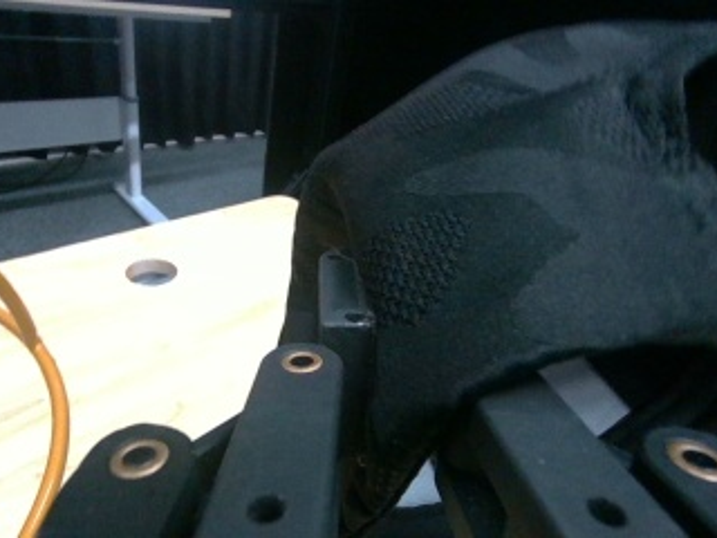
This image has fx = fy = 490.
Q1. How far back from the lens is the point at x=19, y=140? A rough figure will do.
A1. Close to 1.48 m.

Q2. Which is closer to where the photo was taken from, the point at x=269, y=153 or the fabric at x=565, y=202?
A2. The fabric at x=565, y=202 is nearer.

Q3. Tell me how far into the scene the point at x=301, y=379 sits, measured from the camera. A rough figure will do.
A3. It's 0.07 m away.

Q4. Depth difference? the point at x=213, y=72 vs. the point at x=617, y=261. A rough figure will do.
A4. My estimate is 2.18 m.

